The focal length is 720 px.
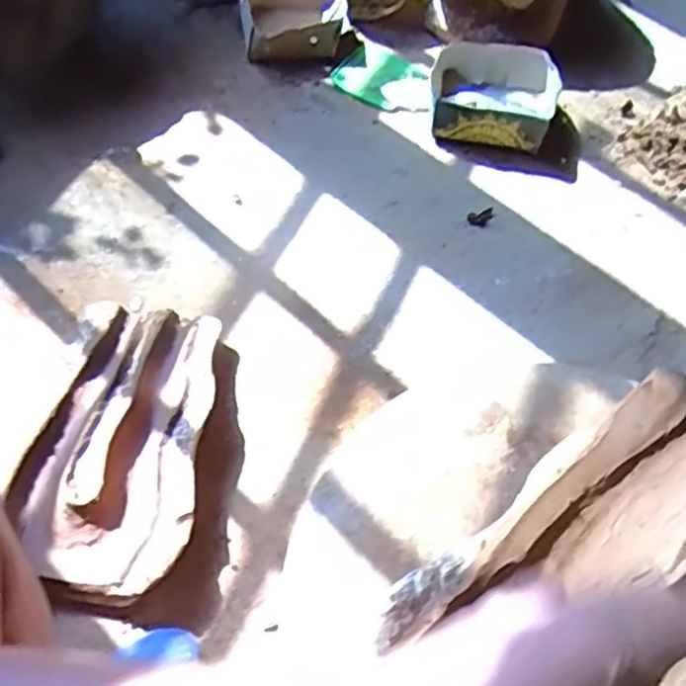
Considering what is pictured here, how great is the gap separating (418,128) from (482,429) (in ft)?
2.405

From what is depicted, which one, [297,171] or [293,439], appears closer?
[293,439]

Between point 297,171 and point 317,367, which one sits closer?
point 317,367

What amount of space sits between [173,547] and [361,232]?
0.531 metres

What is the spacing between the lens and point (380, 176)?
1115 millimetres

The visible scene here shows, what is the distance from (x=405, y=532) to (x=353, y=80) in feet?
3.027

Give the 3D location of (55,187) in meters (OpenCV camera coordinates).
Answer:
(-0.440, -0.238, 1.102)

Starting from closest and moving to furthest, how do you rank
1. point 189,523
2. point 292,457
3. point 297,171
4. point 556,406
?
point 556,406
point 189,523
point 292,457
point 297,171

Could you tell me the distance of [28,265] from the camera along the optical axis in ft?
3.363

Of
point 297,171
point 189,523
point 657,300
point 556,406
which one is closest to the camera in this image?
point 556,406

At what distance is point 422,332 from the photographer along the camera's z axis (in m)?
0.955

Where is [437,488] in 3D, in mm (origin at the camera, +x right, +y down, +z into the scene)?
(71, 109, 540)

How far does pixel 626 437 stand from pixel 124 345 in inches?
24.21

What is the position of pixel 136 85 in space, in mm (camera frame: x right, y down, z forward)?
(-360, -449, 1255)

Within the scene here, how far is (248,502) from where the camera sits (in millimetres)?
833

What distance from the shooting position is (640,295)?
40.89 inches

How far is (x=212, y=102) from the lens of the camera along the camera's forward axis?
120.0 cm

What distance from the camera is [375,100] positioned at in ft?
4.010

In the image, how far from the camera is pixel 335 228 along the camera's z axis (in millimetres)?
1065

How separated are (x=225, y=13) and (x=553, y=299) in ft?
2.686

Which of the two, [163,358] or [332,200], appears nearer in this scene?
[163,358]

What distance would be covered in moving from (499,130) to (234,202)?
1.413ft

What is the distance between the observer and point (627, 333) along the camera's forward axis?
0.977 metres
